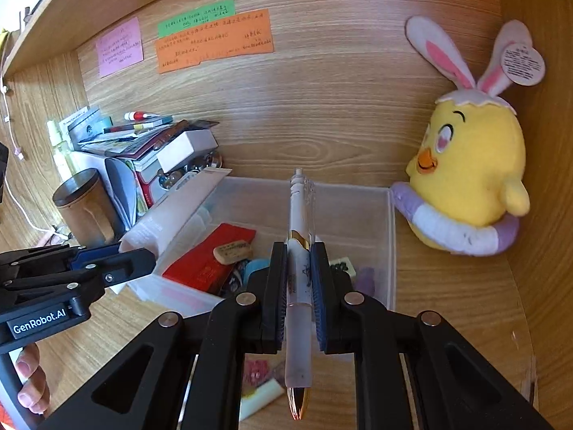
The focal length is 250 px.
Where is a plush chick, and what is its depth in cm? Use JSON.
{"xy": [474, 172], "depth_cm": 17.8}
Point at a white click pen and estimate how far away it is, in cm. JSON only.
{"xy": [298, 245], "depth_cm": 12.3}
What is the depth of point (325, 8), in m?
0.252
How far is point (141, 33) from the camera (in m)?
0.306
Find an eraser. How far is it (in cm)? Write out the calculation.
Pixel: (232, 251)
Edge pixels: (214, 258), (252, 247)
Size in pixels = sqrt((252 - 214)**2 + (258 - 247)**2) = 40 px
True size ~ 4.4 cm
Distance from the camera = focal length * true size / size in pixels = 250 * 4.4 / 40 = 27.5 cm
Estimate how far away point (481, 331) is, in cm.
16.0
